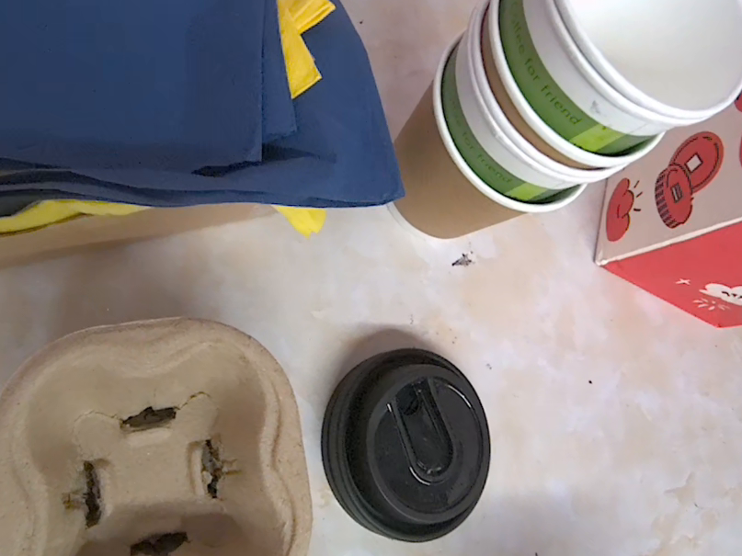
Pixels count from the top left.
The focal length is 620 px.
On which side should I place a label so it stays clear of the brown pulp cup carrier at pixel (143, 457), right or left? -> Right
To get the brown pulp cup carrier out of the picture by the shortest sideways route, do I slide it left or right? -> Left
